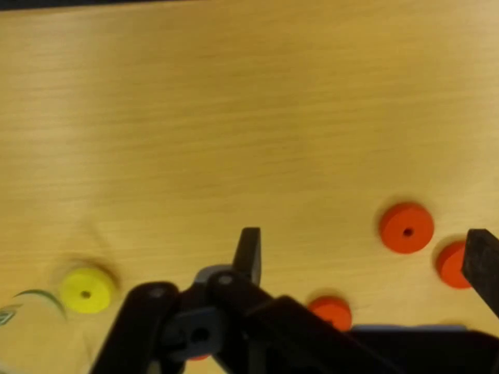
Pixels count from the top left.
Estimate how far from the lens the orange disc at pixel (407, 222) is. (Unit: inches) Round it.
Approx. 10 in

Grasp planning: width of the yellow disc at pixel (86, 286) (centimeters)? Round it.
Approx. 4 cm

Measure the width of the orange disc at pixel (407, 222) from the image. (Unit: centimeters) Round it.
Approx. 4 cm

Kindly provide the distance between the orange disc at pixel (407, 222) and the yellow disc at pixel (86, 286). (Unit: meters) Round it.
Approx. 0.24 m

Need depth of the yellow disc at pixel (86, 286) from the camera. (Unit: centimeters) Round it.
Approx. 28 cm

